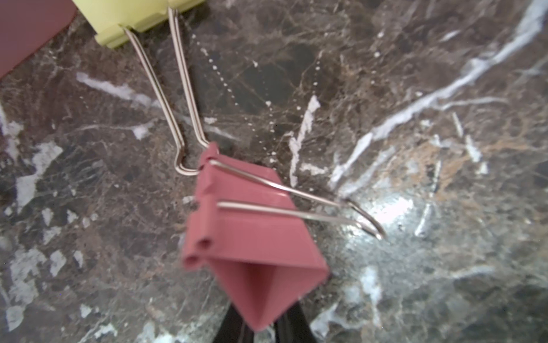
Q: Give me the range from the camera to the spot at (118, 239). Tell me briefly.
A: Close to 4.0 in.
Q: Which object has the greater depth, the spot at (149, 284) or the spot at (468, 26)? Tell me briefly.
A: I think the spot at (149, 284).
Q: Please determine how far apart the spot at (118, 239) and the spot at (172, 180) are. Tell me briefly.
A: Roughly 1.8 in.
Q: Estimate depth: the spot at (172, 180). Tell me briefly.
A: The camera is 3.7 in from the spot at (172, 180).
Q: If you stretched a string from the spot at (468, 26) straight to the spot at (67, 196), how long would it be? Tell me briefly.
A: The distance is about 7.7 in.
